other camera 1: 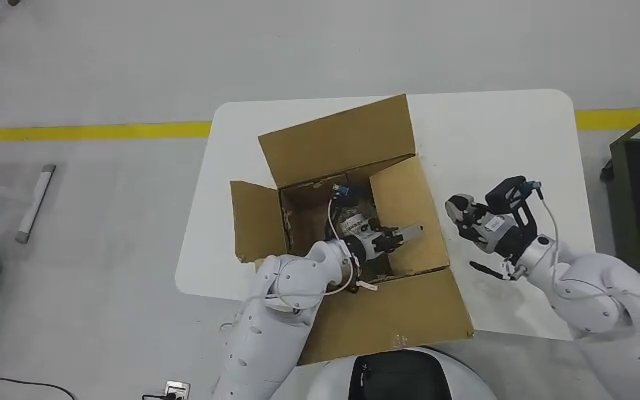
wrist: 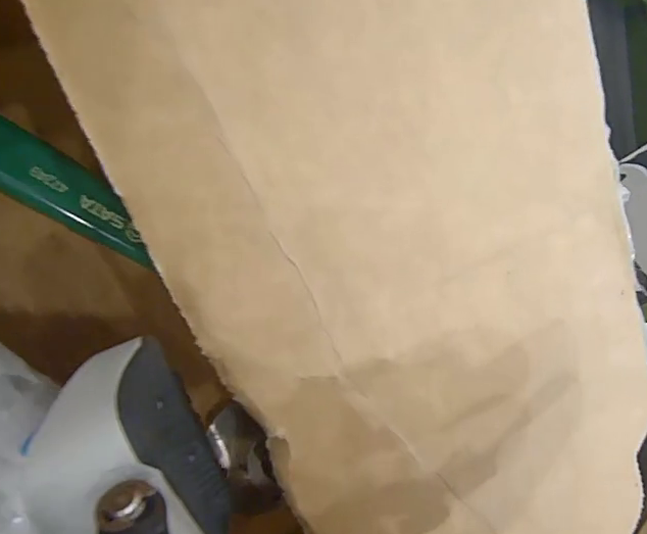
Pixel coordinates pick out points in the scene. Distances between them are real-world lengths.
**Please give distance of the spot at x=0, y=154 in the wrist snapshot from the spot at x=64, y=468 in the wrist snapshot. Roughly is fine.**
I get 16 cm.

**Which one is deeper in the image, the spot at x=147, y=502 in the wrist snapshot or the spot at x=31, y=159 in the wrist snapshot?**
The spot at x=31, y=159 in the wrist snapshot, it's more distant.

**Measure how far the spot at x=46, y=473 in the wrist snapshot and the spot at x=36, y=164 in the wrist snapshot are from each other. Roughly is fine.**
Somewhere around 16 cm.

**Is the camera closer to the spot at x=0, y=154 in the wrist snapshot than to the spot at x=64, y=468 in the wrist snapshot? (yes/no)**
no

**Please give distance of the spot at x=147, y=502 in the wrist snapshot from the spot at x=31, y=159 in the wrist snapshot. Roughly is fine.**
About 17 cm.

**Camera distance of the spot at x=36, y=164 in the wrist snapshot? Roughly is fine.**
The depth is 21 cm.

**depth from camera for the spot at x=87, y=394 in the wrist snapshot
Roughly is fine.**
Roughly 9 cm.

